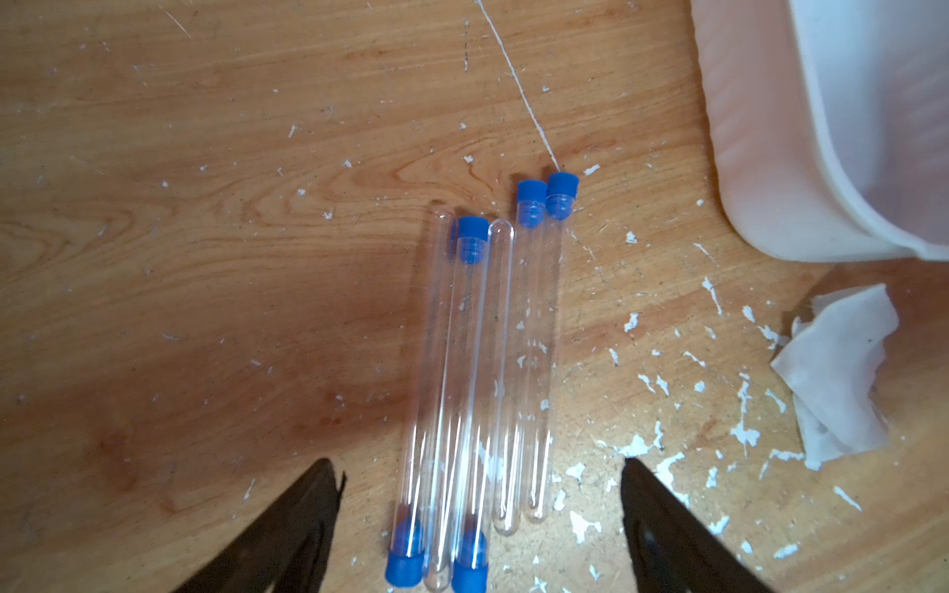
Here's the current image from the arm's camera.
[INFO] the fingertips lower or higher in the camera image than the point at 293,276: lower
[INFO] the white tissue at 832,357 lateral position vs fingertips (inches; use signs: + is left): -8
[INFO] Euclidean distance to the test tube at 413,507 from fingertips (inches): 3
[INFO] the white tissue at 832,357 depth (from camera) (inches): 8
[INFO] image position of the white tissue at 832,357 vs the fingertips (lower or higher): higher
